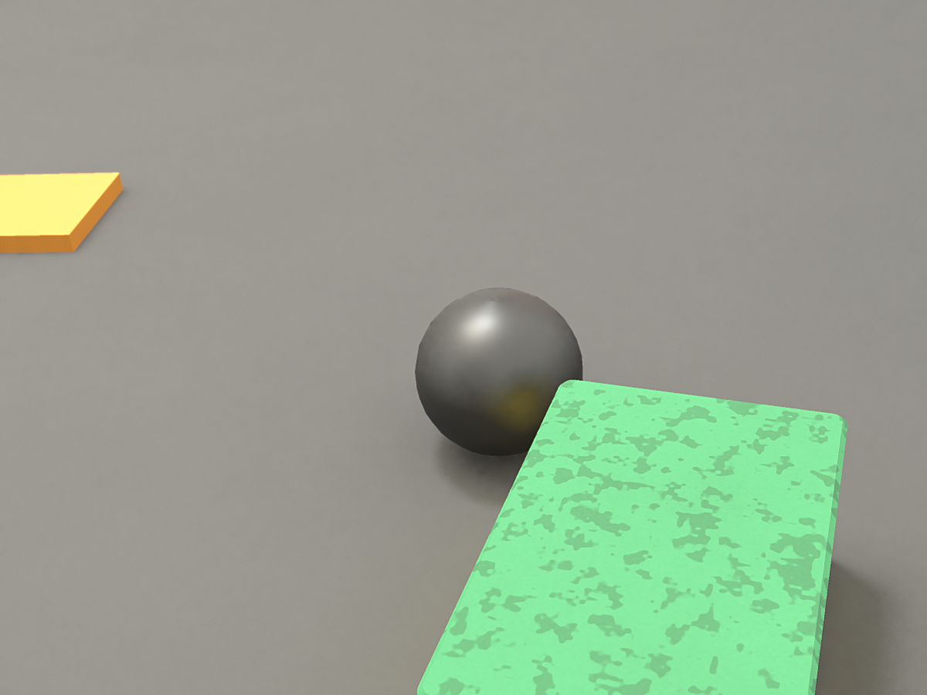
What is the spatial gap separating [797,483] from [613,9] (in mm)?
407

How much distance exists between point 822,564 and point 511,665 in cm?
5.5

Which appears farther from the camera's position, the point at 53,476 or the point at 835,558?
the point at 53,476

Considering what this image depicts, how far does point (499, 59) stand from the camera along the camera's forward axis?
52.8 centimetres

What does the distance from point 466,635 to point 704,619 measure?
1.49 inches

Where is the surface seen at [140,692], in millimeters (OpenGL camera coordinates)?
(-63, -67, -233)

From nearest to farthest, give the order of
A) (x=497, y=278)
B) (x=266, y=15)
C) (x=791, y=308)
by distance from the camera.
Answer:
(x=791, y=308) < (x=497, y=278) < (x=266, y=15)

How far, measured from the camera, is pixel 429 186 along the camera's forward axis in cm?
42.1

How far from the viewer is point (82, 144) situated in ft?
1.568

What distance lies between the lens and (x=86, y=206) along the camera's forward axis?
0.411m

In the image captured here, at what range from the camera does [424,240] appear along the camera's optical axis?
1.268 feet

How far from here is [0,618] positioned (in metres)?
0.253

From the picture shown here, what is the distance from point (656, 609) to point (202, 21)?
0.494m

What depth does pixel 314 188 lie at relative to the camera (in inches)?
16.78

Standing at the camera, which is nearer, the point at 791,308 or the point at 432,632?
the point at 432,632

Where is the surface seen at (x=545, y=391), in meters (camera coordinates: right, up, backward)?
(0.018, -0.010, -0.267)

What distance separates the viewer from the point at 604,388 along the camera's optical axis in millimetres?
245
